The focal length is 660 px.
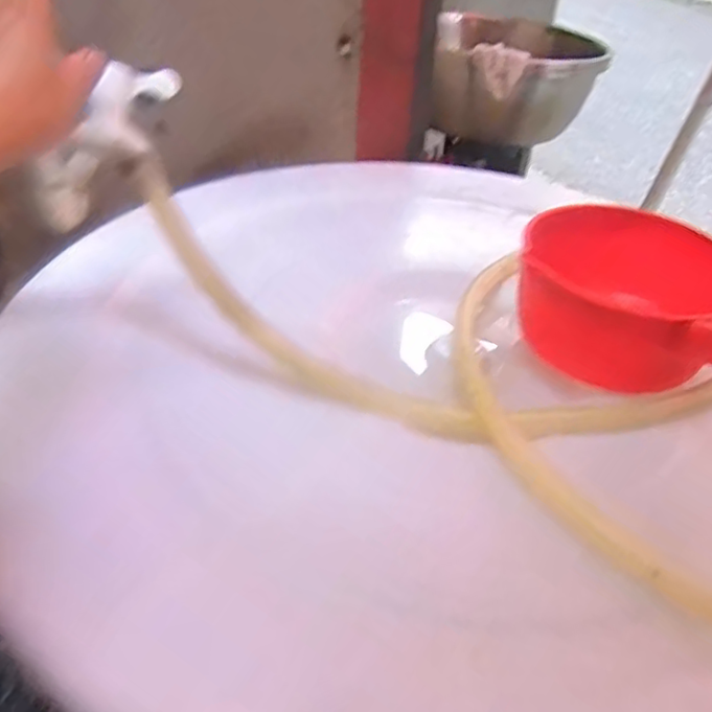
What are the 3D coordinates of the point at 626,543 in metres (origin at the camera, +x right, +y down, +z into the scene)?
(0.175, 0.121, 0.420)

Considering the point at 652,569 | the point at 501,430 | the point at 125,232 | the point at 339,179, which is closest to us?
the point at 652,569

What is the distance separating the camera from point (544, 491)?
456 millimetres

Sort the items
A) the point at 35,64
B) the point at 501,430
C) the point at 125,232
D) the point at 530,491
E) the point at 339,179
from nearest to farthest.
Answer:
the point at 35,64, the point at 530,491, the point at 501,430, the point at 125,232, the point at 339,179

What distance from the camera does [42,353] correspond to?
0.53 metres

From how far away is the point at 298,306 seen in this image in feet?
2.12

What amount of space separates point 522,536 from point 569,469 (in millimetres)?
79

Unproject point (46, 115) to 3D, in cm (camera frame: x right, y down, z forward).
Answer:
(-16.5, -12.8, 35.4)

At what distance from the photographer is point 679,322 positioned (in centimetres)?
48.9

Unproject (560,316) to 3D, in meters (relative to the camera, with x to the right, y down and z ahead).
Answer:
(0.173, -0.033, 0.547)

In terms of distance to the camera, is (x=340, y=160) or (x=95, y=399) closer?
(x=95, y=399)

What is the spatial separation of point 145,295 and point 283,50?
354 mm

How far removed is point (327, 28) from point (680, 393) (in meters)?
0.57

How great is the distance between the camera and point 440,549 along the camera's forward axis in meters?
0.42

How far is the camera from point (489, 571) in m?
0.41

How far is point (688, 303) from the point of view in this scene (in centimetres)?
51.3

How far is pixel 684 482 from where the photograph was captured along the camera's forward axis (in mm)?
476

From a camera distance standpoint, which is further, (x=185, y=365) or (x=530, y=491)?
(x=185, y=365)

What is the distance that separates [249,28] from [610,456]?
0.60m

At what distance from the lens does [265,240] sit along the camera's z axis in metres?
0.72

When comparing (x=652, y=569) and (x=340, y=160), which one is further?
(x=340, y=160)

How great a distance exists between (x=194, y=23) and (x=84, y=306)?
35.1 cm

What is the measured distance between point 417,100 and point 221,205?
1.093 feet
